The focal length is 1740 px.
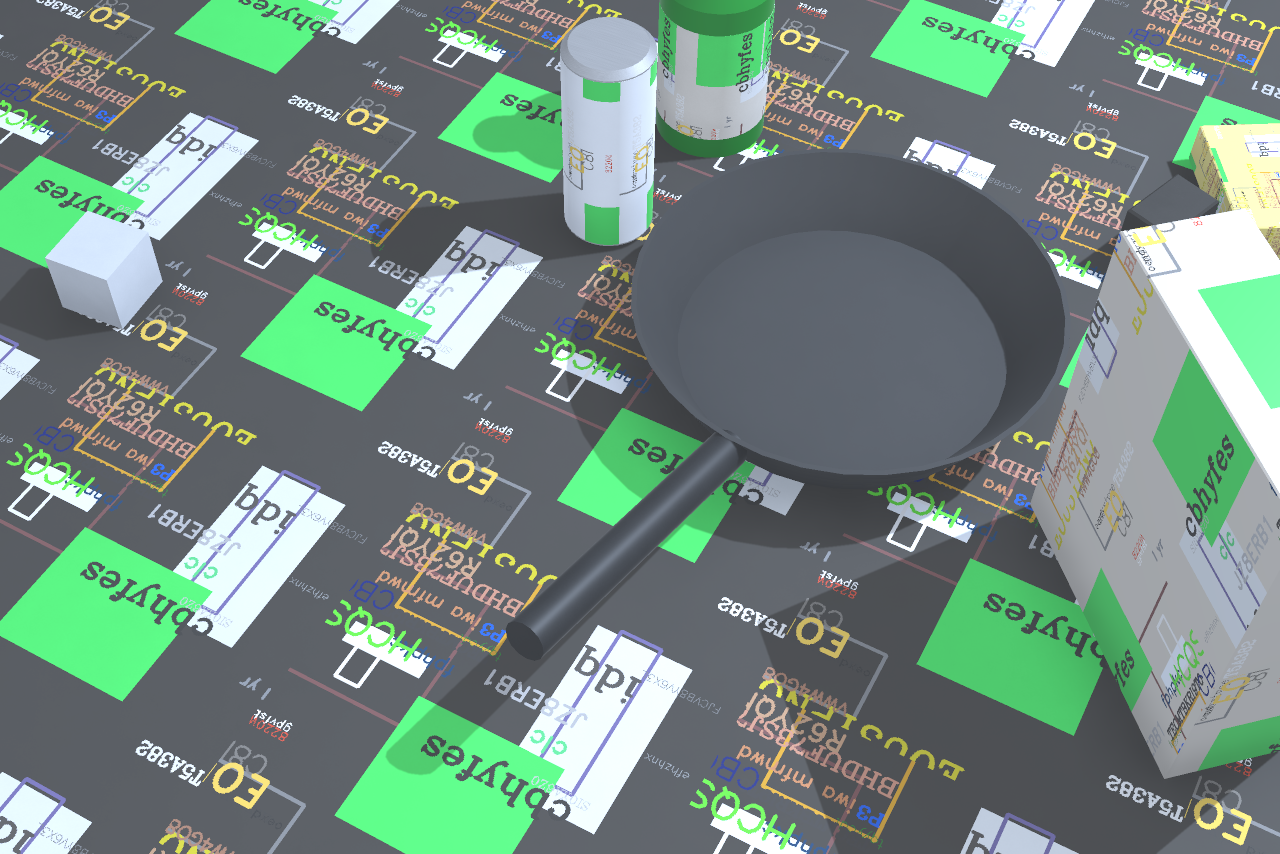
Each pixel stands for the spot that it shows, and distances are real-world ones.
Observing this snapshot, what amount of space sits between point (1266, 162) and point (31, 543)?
2.433 ft

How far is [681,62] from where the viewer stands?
1032 millimetres

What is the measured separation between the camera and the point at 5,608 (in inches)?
34.35

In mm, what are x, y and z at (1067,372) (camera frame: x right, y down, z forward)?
(241, -31, 979)

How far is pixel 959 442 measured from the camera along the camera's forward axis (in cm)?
94.2

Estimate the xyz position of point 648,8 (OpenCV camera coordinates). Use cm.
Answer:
(0.6, -28.2, 117.2)

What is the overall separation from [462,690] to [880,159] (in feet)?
1.328

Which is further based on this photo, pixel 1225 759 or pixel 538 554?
pixel 538 554

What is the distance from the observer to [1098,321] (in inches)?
31.42

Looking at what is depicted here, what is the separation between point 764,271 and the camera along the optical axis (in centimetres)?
101.8

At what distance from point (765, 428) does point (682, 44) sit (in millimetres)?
242

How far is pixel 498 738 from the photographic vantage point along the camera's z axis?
0.832m

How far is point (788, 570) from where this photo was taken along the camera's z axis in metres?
0.894

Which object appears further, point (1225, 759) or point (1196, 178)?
point (1196, 178)

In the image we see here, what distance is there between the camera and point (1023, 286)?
983 mm

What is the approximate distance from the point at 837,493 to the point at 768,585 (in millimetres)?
71

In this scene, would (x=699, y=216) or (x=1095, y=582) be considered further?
(x=699, y=216)
